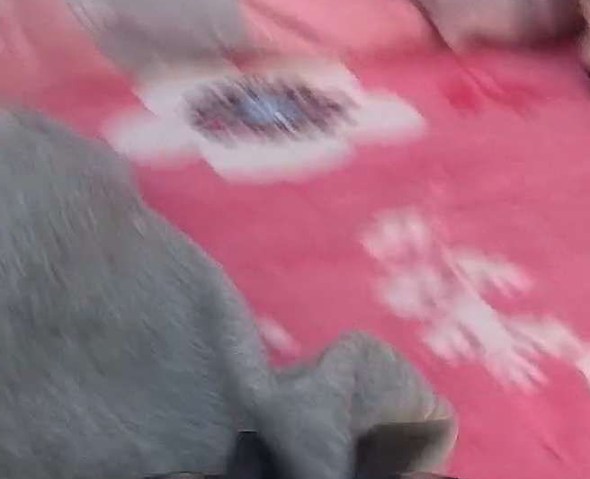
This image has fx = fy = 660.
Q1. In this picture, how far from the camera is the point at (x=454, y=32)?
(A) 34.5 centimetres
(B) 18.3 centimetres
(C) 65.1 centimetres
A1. C

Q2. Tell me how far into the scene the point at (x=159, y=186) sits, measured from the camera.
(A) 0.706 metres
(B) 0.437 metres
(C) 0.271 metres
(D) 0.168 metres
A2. B

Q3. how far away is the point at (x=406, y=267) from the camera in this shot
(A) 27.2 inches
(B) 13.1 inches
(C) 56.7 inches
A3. B

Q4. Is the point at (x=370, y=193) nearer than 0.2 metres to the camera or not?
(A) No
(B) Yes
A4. A

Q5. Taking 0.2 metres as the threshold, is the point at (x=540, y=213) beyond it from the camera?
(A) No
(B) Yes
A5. B

